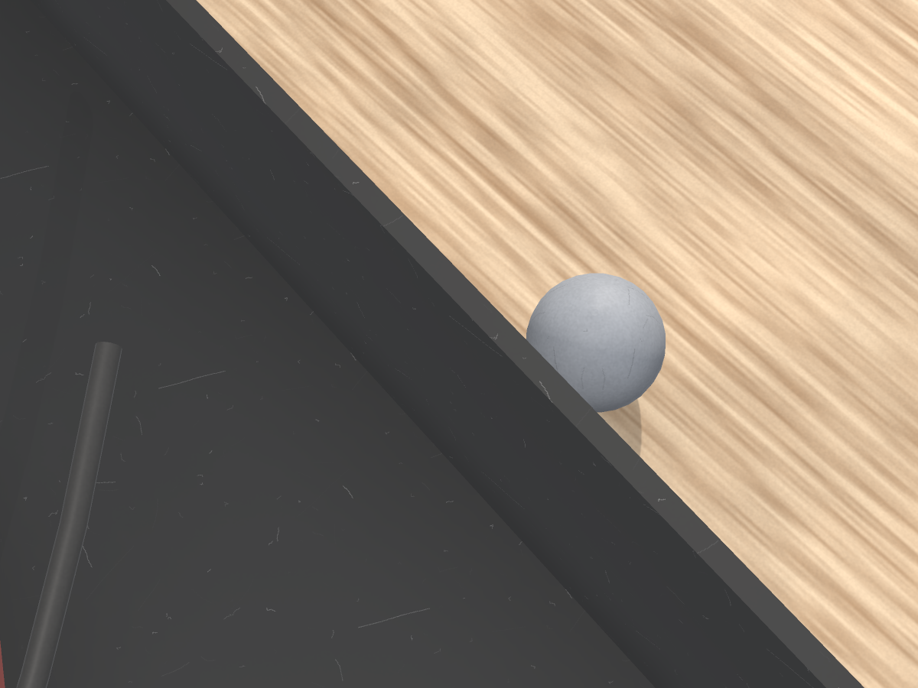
For this image, determine the depth of the ball at pixel x=600, y=338. Give it in meters. Tell me briefly.
Roughly 0.382 m from the viewpoint.
In terms of distance to the camera, which is greater: the spot at pixel x=116, y=637 or the spot at pixel x=200, y=34? Answer in a sentence.
It's the spot at pixel x=116, y=637.
depth from camera for the spot at pixel x=222, y=181
Give it in meters. Answer in a sentence.
I'd estimate 0.410 m.
Where along the depth axis is the spot at pixel x=333, y=517, counting from the camera in meters? Tell me briefly.
Roughly 0.401 m from the viewpoint.
In this picture, how far from the camera is the spot at pixel x=540, y=296 in meters? Tell me briefly.
Approximately 0.425 m.
Q: distance between the spot at pixel x=200, y=34 and the ball at pixel x=600, y=338 in meters? Tell me briefly.
Roughly 0.120 m.
